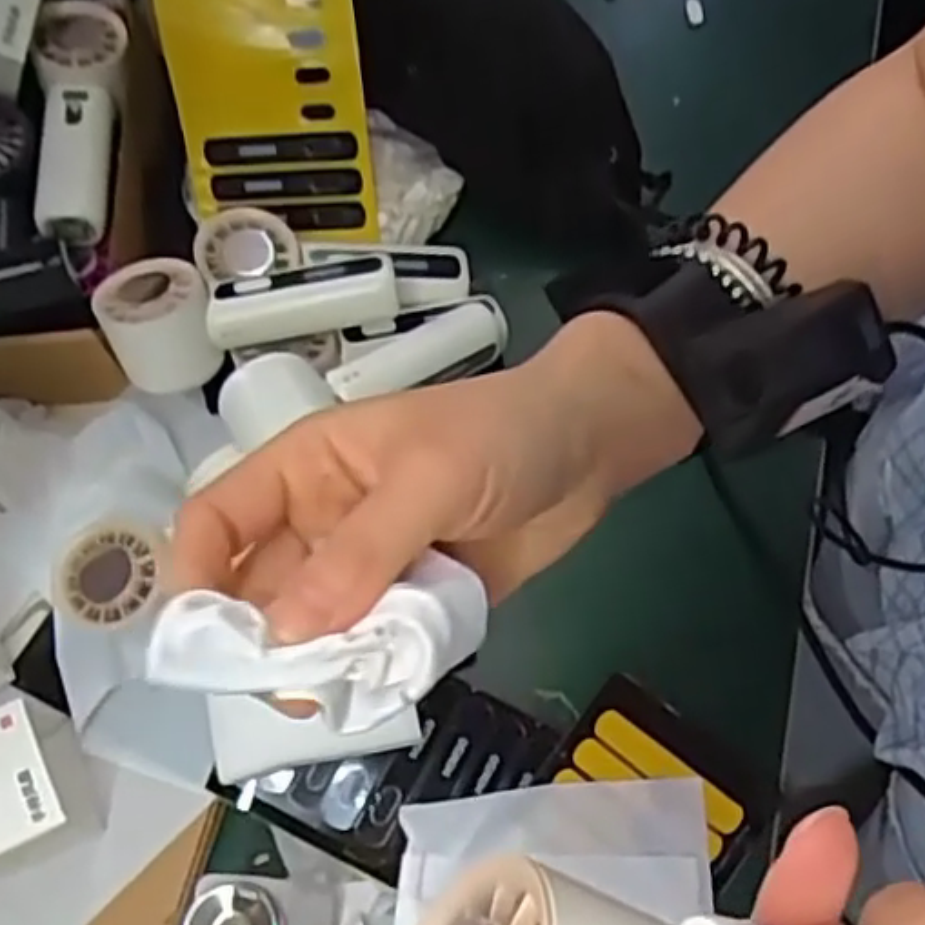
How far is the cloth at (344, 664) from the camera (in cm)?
25.6
